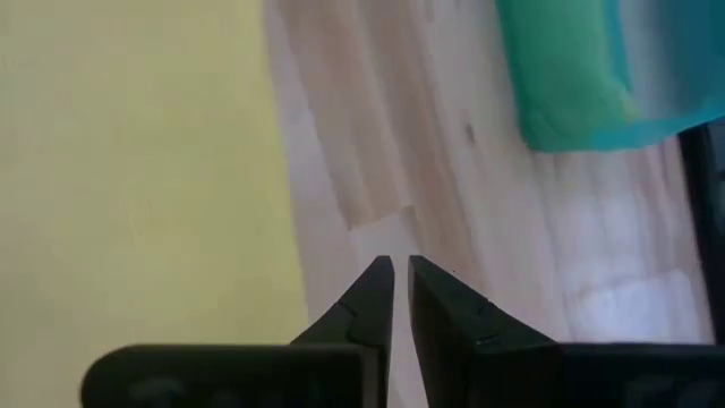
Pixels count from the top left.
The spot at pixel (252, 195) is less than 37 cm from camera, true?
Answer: yes
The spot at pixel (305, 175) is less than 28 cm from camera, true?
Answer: yes
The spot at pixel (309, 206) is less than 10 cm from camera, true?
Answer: no
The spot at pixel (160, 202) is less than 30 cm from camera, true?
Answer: yes
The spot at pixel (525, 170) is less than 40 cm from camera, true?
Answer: yes
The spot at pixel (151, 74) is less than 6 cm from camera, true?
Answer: no
